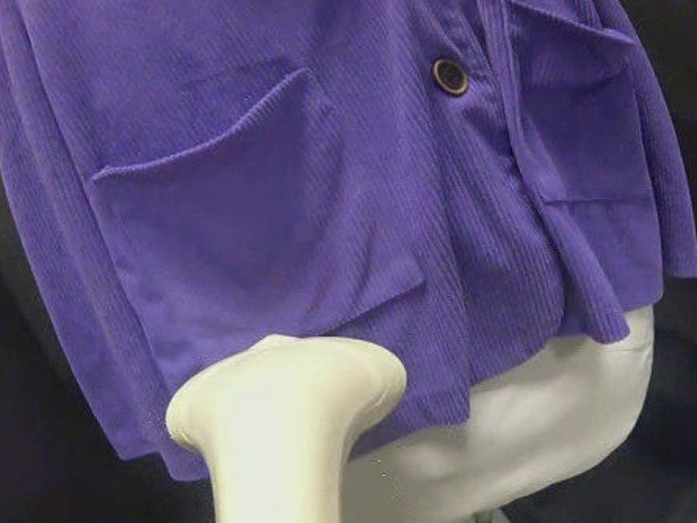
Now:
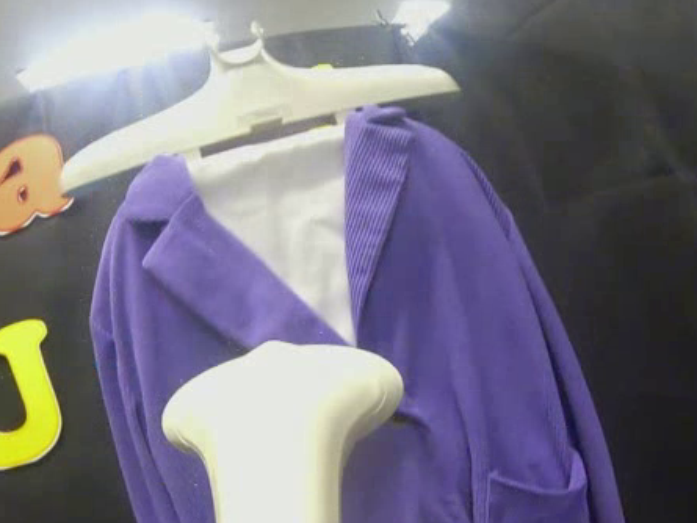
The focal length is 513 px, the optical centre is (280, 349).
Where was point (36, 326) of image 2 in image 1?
out of view
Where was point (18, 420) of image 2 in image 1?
out of view
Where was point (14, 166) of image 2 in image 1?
out of view
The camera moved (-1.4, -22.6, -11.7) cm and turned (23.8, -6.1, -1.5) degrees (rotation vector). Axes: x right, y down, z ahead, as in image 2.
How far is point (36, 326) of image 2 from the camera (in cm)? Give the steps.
Match in image 1: out of view, so can't triangulate
Depth ≈ 95.1 cm
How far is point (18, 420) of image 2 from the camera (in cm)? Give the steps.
Match in image 1: out of view, so can't triangulate
Depth ≈ 93.1 cm
